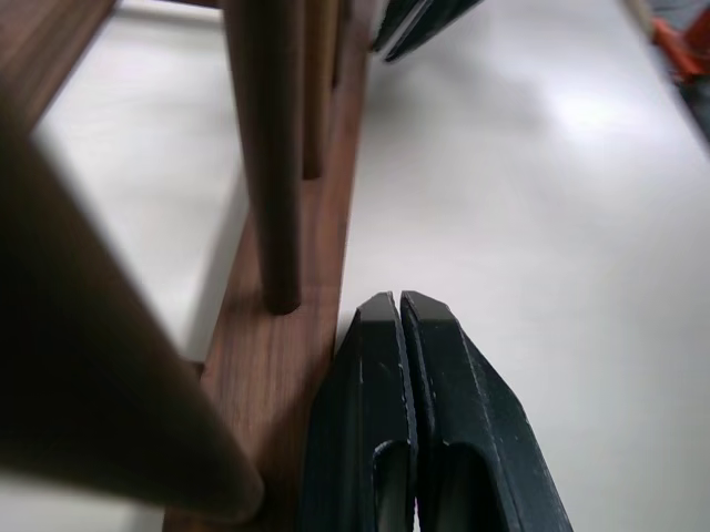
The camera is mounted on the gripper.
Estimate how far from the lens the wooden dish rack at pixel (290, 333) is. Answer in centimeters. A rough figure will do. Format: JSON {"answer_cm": 9}
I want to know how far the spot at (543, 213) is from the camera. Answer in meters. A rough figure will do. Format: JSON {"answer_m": 0.14}
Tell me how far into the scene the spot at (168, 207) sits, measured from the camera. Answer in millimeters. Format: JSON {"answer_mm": 123}
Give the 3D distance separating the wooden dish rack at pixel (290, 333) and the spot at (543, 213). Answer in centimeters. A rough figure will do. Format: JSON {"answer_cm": 9}
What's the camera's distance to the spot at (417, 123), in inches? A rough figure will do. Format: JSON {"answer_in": 6}
